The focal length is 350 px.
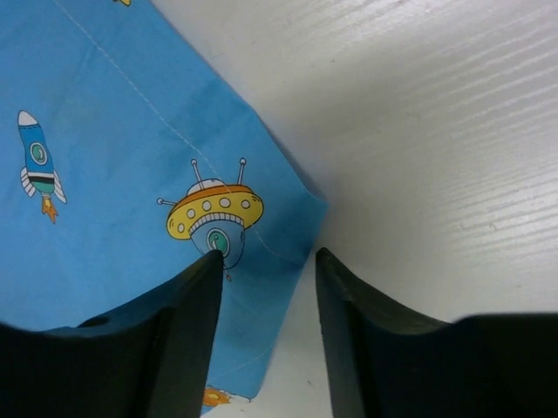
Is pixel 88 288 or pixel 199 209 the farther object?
pixel 88 288

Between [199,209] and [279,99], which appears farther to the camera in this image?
[199,209]

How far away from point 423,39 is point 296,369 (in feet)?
0.537

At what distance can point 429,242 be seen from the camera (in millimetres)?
134

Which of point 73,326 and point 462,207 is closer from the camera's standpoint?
point 462,207

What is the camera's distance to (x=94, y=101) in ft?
0.497

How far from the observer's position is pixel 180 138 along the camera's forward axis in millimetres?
147

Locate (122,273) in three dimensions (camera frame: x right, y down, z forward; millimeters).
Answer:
(-88, 35, 192)

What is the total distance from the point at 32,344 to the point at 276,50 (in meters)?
0.112

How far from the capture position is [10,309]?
24.2 centimetres

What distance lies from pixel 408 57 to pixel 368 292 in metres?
0.076

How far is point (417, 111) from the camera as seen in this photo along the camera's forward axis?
0.383 feet

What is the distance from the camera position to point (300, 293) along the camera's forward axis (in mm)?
162

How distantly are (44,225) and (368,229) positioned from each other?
0.178 metres

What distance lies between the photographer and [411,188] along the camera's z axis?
0.420ft

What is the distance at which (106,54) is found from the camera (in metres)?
0.141

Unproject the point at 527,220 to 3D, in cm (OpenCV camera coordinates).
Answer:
(8.8, 0.3, 12.1)

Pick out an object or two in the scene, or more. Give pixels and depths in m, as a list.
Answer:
- cloth (105,174): 0.166 m
